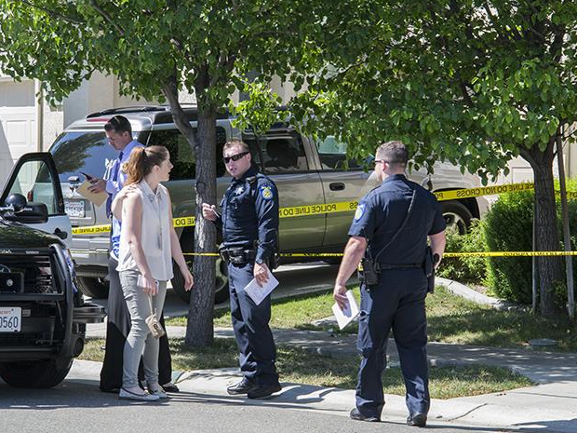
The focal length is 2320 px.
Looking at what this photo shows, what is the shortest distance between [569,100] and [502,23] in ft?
5.78

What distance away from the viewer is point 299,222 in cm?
2744

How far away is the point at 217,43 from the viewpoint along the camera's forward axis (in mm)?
19519

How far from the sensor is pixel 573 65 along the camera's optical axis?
62.7 feet

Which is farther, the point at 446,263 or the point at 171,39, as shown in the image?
the point at 446,263

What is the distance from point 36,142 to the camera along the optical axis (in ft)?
131

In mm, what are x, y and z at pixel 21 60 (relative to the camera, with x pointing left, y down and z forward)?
(2376, -1385, 20729)

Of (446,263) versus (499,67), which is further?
(446,263)

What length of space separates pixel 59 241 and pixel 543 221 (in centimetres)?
673

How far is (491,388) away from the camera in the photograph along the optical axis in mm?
17103

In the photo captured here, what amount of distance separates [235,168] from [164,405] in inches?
76.7

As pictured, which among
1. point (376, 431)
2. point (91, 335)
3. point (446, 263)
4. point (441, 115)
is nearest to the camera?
point (376, 431)

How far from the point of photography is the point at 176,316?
2591 centimetres

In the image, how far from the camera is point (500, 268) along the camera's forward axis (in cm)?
2515

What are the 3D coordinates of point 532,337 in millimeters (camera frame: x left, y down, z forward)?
(-2275, 1127, 21647)

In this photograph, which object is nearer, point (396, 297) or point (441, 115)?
point (396, 297)

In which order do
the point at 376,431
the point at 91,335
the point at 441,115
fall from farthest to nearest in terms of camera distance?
the point at 91,335 > the point at 441,115 > the point at 376,431

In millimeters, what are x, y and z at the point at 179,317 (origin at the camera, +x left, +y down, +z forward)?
(1201, 1114, 25536)

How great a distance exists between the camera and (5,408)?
15.8m

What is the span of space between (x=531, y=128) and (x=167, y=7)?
130 inches

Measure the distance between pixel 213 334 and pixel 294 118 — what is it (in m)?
2.21

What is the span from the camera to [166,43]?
18.9m

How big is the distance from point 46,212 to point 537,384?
13.6 ft
